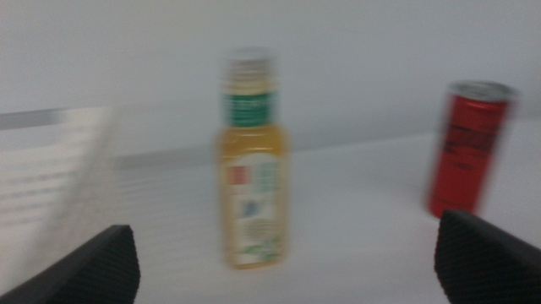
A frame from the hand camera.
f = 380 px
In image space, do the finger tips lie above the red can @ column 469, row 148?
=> No.
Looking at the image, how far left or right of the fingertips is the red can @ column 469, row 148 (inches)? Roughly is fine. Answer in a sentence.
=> For the fingers to line up with the red can @ column 469, row 148, the hand should shift 7 inches to the right.
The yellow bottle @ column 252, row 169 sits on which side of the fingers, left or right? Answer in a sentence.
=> Horizontally, the yellow bottle @ column 252, row 169 is offset from the gripper to the left.
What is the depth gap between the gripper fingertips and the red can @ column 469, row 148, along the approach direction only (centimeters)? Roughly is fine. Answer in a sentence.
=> The approach-axis offset between the TCP and the red can @ column 469, row 148 is 23 centimeters.
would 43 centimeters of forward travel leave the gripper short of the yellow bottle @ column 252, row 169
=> no
